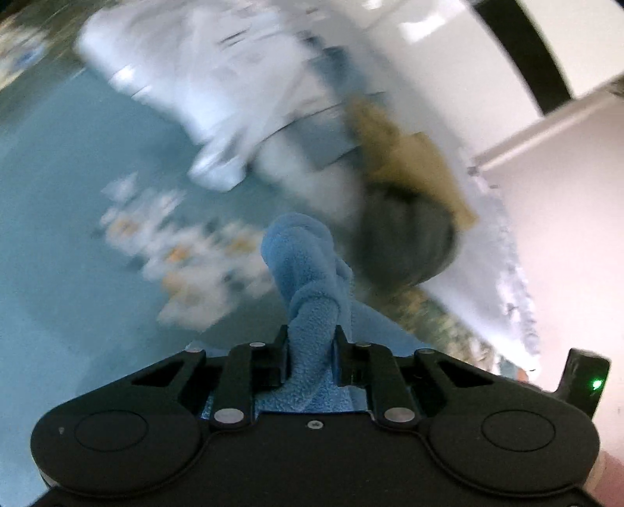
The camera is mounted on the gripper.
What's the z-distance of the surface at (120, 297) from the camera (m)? Depth: 0.232 m.
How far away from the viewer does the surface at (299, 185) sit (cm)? Roughly 39.5 cm from the viewpoint.
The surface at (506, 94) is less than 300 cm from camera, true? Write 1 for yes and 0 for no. 1
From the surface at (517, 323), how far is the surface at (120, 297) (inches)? Just about 40.5 in.
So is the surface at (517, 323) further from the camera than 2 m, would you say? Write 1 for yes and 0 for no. 0
